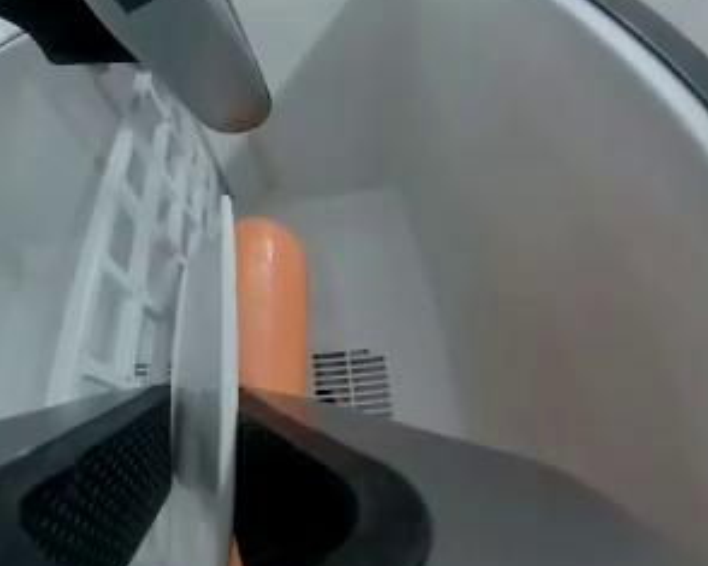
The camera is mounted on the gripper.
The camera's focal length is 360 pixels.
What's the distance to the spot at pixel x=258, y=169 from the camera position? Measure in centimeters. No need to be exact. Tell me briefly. The camera sees the spot at pixel x=258, y=169 at a depth of 26 centimeters.
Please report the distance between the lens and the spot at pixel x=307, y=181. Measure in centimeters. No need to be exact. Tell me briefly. The spot at pixel x=307, y=181 appears at a camera distance of 28 centimeters.
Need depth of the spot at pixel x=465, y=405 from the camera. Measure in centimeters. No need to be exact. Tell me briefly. The depth of the spot at pixel x=465, y=405 is 25 centimeters.
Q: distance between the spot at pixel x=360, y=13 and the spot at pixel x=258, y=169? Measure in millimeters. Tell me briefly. From the spot at pixel x=360, y=13 to the spot at pixel x=258, y=169 it is 136 millimeters.
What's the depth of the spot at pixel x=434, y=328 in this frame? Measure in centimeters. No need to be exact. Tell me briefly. Looking through the camera, the spot at pixel x=434, y=328 is about 26 centimeters away.
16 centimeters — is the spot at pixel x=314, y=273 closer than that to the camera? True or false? false
